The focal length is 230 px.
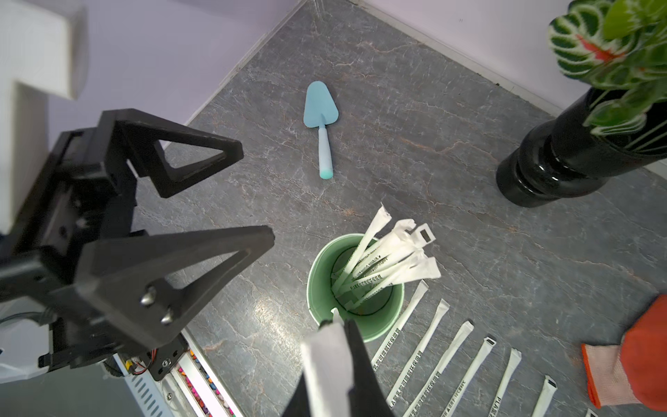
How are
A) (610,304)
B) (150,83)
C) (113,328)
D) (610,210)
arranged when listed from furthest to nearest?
(150,83), (610,210), (610,304), (113,328)

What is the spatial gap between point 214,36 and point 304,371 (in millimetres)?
635

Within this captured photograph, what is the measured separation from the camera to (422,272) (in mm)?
195

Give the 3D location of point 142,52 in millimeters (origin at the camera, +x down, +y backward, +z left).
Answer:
(-262, -437, 361)

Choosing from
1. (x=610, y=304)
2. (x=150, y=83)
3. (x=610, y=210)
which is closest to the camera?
(x=610, y=304)

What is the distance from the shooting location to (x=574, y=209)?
375mm

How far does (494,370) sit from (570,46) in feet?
1.240

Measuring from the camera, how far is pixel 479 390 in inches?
13.18

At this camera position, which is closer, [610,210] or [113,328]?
[113,328]

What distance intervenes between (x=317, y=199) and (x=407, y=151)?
0.190 m

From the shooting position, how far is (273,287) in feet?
1.365

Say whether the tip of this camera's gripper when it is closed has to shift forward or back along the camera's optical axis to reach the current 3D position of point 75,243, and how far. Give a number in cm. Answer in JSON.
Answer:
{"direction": "forward", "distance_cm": 1.8}

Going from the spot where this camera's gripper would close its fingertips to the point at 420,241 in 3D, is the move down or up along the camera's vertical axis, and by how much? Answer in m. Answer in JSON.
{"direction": "up", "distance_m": 0.019}

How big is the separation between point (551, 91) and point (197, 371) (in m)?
0.754

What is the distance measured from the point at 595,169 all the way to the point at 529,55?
0.783ft

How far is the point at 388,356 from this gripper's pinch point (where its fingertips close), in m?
0.329

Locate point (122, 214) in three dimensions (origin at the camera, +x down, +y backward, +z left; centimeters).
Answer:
(0.6, -13.8, 12.6)

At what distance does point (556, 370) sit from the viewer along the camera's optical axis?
32.8 centimetres

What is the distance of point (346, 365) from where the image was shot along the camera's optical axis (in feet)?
0.242

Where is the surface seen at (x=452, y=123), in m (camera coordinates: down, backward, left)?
(-0.140, -0.442, -0.222)

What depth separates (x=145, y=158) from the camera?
0.163 meters

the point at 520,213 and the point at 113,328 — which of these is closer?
the point at 113,328

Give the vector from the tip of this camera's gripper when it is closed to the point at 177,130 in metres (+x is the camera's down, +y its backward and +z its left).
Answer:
(-0.100, -0.075, 0.115)

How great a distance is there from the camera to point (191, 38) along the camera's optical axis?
48.1 cm

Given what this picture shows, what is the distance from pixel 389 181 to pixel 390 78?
212 mm

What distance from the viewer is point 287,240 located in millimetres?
433

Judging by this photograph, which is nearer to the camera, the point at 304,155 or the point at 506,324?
the point at 506,324
